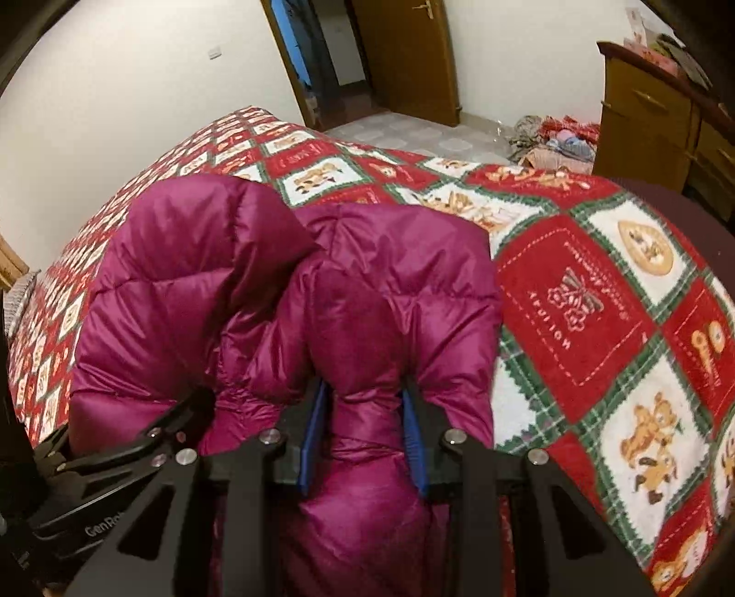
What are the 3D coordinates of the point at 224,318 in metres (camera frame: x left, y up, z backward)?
(0.054, -0.002, -0.104)

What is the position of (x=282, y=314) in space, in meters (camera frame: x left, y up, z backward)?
(0.029, 0.000, -0.103)

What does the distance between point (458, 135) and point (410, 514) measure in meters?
1.983

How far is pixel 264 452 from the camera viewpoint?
0.067m

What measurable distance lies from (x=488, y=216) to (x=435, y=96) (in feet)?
6.659

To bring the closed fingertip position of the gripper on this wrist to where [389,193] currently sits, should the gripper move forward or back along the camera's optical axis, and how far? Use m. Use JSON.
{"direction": "forward", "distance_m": 0.092}

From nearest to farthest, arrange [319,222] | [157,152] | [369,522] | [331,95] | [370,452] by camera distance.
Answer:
[369,522] < [370,452] < [319,222] < [157,152] < [331,95]

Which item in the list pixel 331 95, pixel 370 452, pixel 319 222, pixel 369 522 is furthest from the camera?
pixel 331 95

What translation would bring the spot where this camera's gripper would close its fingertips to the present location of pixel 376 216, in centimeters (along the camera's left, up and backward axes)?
(-0.7, 8.3, -0.1)

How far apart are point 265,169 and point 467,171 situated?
0.801 ft

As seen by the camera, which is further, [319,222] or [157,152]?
[157,152]

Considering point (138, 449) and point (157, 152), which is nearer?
point (138, 449)

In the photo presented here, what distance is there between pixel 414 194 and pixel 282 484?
0.762 feet

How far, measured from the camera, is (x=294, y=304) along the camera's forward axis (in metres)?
0.098

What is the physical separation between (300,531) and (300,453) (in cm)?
2.6

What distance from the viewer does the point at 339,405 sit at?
0.099 meters

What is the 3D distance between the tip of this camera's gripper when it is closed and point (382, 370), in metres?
0.036

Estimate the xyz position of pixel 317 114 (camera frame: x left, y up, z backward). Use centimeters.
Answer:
(37.6, 177.9, -205.4)

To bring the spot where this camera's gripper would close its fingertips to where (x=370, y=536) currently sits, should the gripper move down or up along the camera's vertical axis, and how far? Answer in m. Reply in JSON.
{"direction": "down", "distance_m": 0.028}

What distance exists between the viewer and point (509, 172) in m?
0.221

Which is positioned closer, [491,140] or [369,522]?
[369,522]

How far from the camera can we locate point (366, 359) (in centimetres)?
9.5

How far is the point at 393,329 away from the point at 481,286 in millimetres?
43

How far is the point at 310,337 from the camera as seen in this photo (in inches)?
3.76

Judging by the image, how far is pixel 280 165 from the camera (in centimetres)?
31.0

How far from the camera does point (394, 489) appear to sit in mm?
73

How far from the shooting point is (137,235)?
0.314 ft
